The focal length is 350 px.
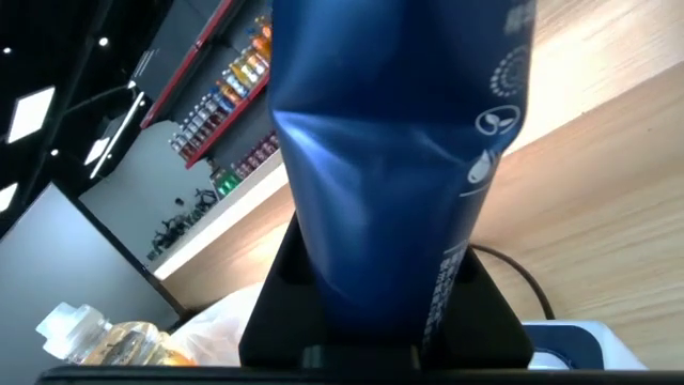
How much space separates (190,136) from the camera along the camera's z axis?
7.645 feet

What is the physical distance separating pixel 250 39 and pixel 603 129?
6.907 ft

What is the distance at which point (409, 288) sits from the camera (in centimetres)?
6.3

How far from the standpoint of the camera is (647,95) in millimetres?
324

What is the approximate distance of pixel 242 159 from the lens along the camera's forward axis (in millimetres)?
2494

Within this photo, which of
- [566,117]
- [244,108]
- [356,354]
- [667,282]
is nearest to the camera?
[356,354]

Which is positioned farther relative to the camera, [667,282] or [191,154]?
[191,154]

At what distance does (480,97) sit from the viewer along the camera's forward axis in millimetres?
49

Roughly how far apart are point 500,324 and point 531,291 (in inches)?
8.82

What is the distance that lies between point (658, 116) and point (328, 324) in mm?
367

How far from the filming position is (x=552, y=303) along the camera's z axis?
0.799 ft

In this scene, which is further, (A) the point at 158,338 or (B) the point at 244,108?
(B) the point at 244,108

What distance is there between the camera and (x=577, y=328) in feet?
0.489

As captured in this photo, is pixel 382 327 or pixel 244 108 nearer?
pixel 382 327

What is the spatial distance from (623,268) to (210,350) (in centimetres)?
36.5

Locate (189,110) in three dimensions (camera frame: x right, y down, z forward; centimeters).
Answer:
(-106.3, -56.3, 242.0)

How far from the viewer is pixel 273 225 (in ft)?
1.856

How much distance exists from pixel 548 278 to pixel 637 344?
71 millimetres

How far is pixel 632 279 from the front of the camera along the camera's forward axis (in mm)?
217

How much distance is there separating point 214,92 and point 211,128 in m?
0.235

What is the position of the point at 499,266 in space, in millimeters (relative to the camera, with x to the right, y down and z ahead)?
(135, 65, 305)

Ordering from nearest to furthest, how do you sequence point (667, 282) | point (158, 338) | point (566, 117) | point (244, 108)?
1. point (667, 282)
2. point (158, 338)
3. point (566, 117)
4. point (244, 108)

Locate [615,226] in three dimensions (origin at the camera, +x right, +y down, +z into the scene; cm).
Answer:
(19.5, 2.4, 25.2)
